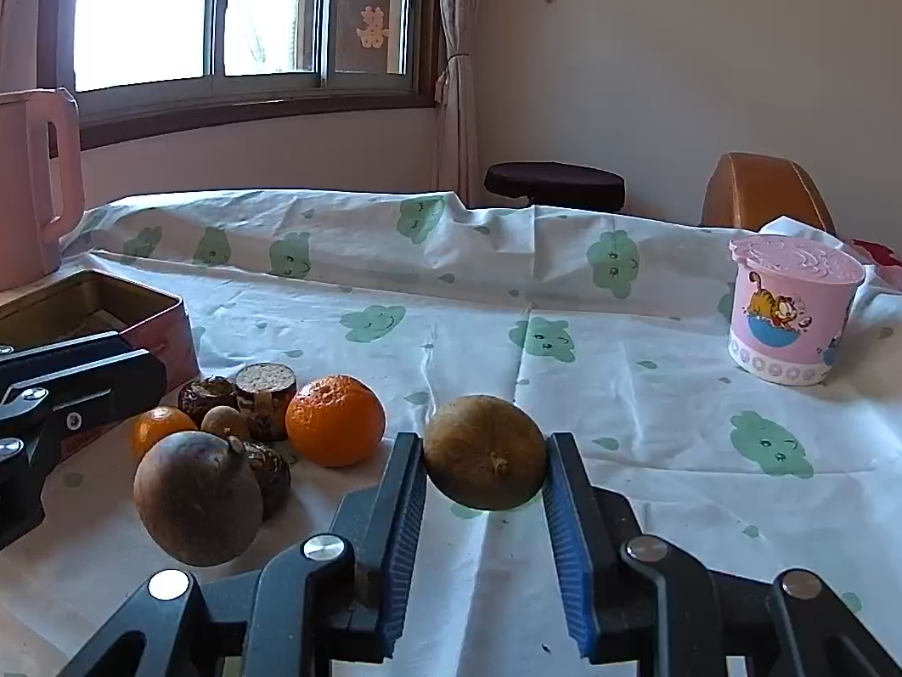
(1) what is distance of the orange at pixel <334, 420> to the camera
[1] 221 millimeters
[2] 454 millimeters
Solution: 1
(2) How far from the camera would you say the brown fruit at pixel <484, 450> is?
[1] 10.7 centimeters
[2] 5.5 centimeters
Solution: 1
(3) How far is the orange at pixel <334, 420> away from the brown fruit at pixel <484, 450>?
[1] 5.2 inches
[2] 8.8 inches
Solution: 1
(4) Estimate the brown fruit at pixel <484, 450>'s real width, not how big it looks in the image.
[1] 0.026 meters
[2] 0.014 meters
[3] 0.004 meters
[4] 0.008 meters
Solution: 1
